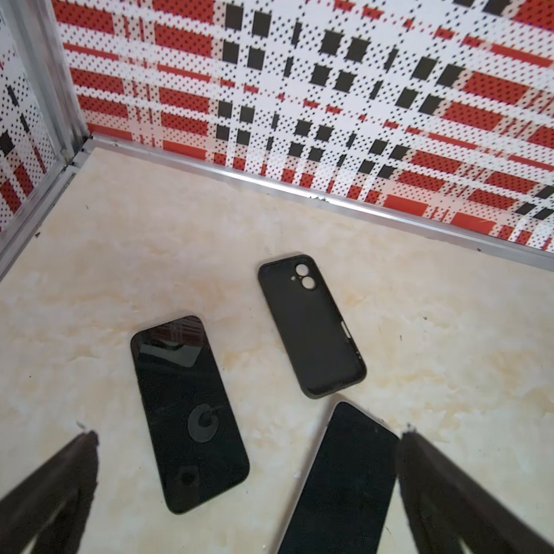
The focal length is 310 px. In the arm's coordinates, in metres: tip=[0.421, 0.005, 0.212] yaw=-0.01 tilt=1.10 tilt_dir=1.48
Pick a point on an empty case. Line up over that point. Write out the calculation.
Empty case: at (310, 326)
Going straight down, the gripper lands at: (204, 492)
Offset right in the image ≈ 0.107 m
Offset up in the image ≈ 0.144 m
Image right, in the arm's axes = (cos(yaw), sin(yaw)) = (cos(-0.01), sin(-0.01)) = (1.000, -0.010)
Image up, in the arm's axes = (-sin(yaw), cos(yaw)) = (0.010, 1.000)
Move = offset right × image right + offset up × image up = 0.107 × (1.000, -0.010) + 0.144 × (0.010, 1.000) = (0.108, 0.143) m
Target = tip + move = (0.421, 0.005) + (0.108, 0.143) = (0.529, 0.148) m
Distance to move = √(0.108² + 0.143²) = 0.179 m
Lined up to begin with (within 0.02 m)? 0.179 ≥ 0.02, so no
